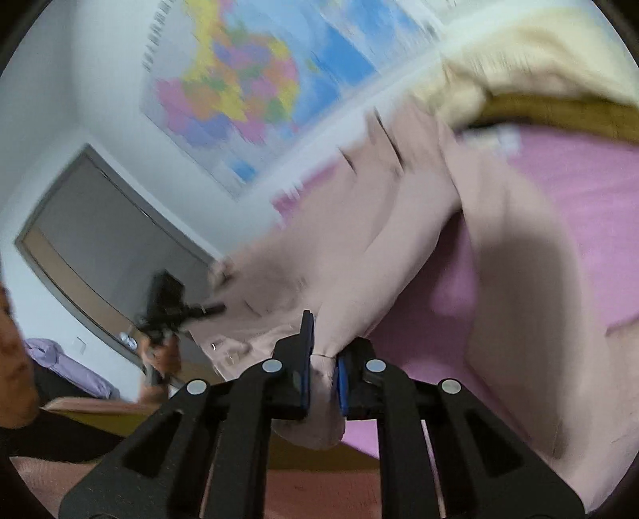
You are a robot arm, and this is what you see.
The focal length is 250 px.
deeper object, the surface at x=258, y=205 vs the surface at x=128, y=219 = the surface at x=128, y=219
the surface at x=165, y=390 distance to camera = 14 inches
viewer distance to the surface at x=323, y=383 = 3 inches
